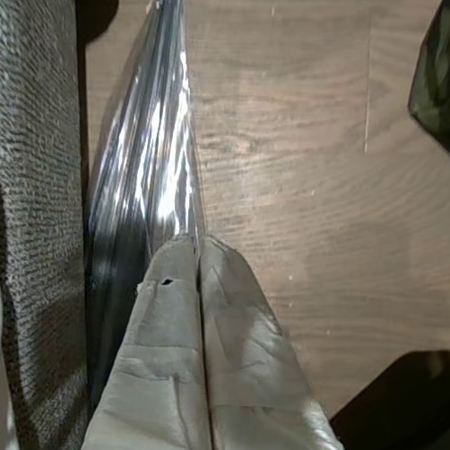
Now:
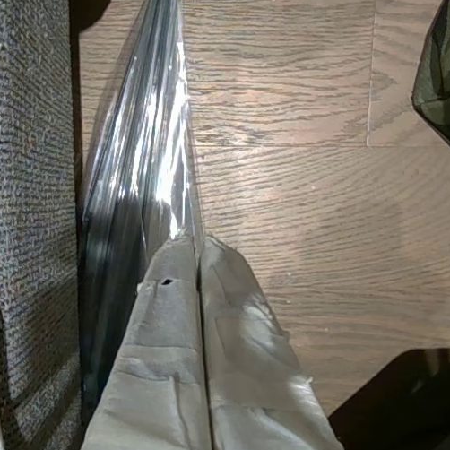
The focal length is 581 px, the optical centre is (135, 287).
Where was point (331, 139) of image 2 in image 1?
[330, 146]
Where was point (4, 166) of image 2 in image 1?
[16, 164]
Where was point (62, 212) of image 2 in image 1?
[69, 214]
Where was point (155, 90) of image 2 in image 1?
[159, 99]
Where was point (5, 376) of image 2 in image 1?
[18, 370]
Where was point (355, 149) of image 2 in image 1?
[354, 155]
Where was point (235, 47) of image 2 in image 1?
[236, 58]
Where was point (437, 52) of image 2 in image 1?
[431, 60]
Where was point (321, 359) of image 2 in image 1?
[323, 362]
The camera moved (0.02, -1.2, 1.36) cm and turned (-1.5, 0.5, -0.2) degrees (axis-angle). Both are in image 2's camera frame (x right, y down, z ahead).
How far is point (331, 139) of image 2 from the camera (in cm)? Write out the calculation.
In image 1: (330, 146)
Lens distortion: small
Without the rotation = (330, 146) rotated by (1.5, -0.5, 0.2) degrees = (326, 131)
Shift in y = 131 - 139 = -8 px, too small to triangulate
Depth ≈ 55.1 cm
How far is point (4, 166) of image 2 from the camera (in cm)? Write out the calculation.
In image 1: (16, 164)
Lens distortion: small
Without the rotation = (16, 164) rotated by (1.5, -0.5, 0.2) degrees = (10, 147)
Shift in y = 147 - 166 = -19 px
Pixels from centre = 147 - 287 = -140 px
Depth = (focal length · move down - pixels from centre · move ahead) / shift = (581 · (-1.2) - (-140) · 1.36) / (-19) = (-697.2 - (-190.4)) / (-19) = -506.8 / (-19) = 26.7 cm
